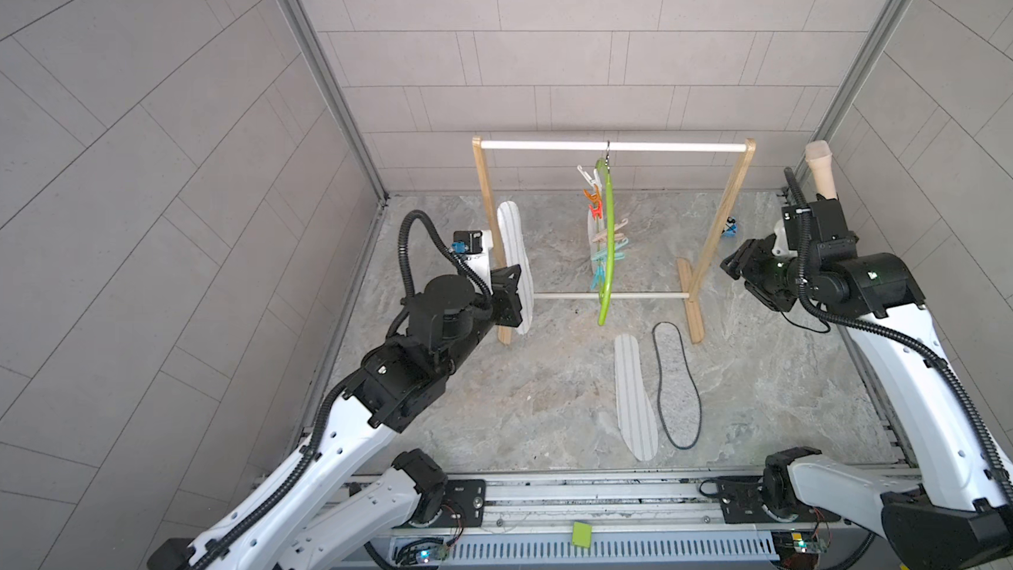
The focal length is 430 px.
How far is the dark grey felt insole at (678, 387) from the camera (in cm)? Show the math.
Opposite edges: (674, 324), (683, 450)
Real size ≈ 24.9 cm
Size in the image = sqrt((683 - 674)^2 + (450 - 324)^2) = 126 px
Depth = focal length * real size / size in the image = 430 * 24.9 / 126 = 85.0 cm
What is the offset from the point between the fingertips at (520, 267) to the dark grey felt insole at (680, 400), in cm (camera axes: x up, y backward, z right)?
-27.7, -17.0, 29.7
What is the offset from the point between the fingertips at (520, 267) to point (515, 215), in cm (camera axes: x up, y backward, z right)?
8.1, 2.1, -0.6
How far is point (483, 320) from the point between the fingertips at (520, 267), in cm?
13.8
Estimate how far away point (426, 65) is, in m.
0.98
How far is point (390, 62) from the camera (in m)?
0.97
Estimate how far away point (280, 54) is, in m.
0.85
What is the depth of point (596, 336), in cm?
94.7
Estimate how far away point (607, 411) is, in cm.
84.5
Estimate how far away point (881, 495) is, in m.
0.47
